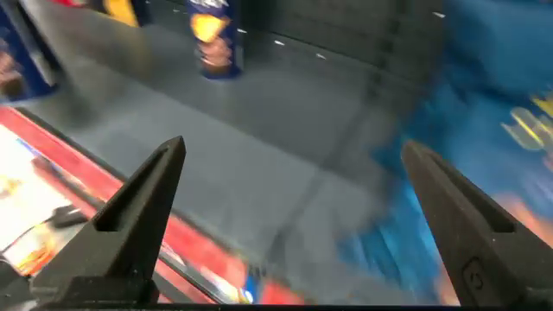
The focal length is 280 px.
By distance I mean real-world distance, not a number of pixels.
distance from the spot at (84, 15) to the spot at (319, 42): 508 millimetres
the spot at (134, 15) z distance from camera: 539 millimetres
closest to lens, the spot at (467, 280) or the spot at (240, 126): The spot at (467, 280)
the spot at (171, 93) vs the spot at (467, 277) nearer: The spot at (467, 277)
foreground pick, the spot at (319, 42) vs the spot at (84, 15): The spot at (319, 42)
